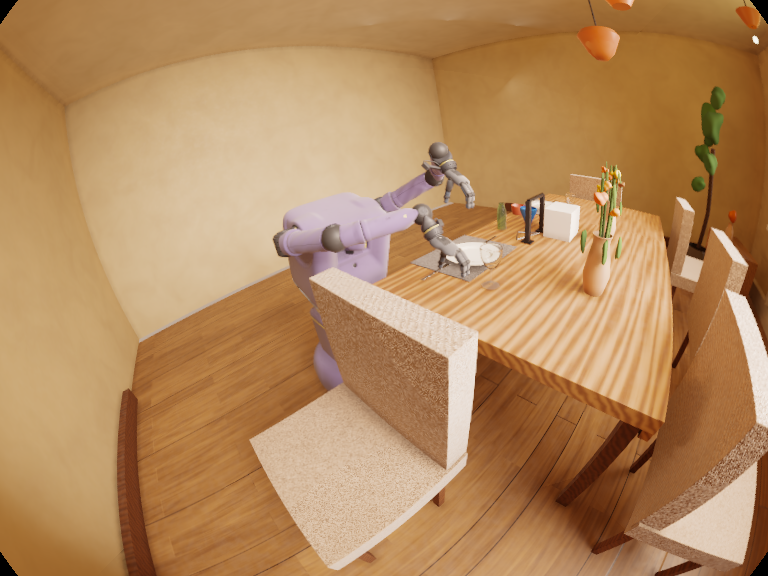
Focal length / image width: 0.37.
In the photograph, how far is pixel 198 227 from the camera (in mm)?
2731

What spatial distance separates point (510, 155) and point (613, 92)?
6.848 feet

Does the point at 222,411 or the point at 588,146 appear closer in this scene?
the point at 222,411

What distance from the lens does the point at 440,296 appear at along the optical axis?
3.296 feet

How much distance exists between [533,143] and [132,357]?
6.047m

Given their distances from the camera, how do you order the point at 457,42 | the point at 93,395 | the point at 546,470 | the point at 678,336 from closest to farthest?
1. the point at 546,470
2. the point at 93,395
3. the point at 678,336
4. the point at 457,42

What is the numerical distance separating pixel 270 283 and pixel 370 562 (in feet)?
10.028

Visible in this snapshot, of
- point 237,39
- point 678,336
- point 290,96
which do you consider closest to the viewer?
point 678,336

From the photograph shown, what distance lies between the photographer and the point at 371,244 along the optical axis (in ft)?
4.154

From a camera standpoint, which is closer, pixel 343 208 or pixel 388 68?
pixel 343 208

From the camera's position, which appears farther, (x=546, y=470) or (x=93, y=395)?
(x=93, y=395)

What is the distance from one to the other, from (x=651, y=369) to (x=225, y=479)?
6.113ft

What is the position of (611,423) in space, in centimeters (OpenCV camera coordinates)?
(119.2, 71.0, 100.7)

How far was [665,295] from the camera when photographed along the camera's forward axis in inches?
28.10

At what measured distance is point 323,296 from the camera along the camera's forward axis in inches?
31.29

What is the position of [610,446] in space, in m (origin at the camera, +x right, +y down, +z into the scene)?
(0.659, 0.461, 0.534)

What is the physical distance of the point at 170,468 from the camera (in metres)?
1.100

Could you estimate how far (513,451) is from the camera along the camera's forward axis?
1.075 metres

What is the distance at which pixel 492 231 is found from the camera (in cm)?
152.5

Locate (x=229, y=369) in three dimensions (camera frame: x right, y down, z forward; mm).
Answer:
(-1210, 638, 1908)

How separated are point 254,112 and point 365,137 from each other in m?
1.708

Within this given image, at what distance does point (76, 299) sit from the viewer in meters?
1.279

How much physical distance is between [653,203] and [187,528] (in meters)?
5.532
